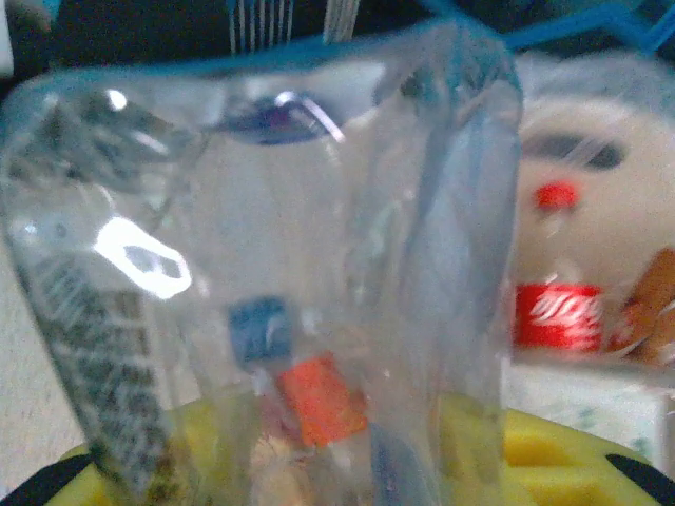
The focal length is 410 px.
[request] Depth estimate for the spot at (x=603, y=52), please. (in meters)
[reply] Approximately 0.46 meters.
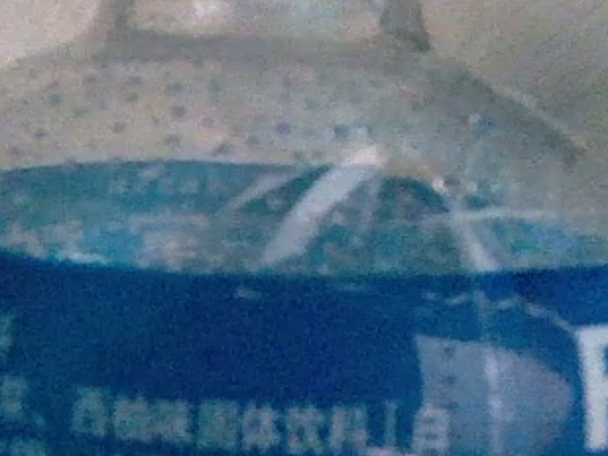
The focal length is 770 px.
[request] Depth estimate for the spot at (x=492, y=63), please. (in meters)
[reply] Approximately 0.37 meters.
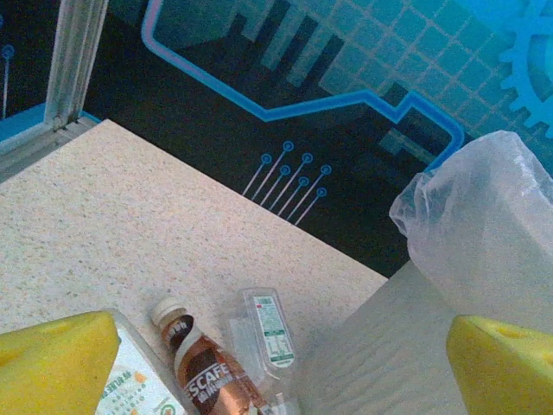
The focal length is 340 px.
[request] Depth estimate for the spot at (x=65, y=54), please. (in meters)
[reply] Approximately 0.48 meters.
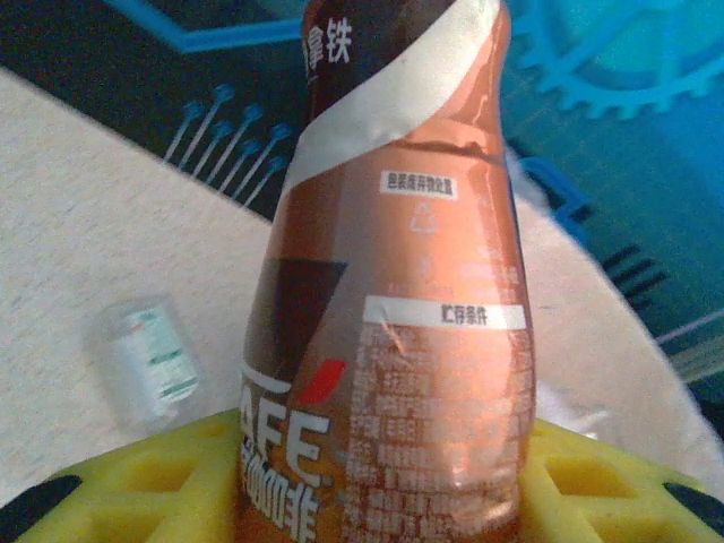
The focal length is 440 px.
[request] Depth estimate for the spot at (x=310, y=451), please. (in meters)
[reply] Approximately 0.06 meters.
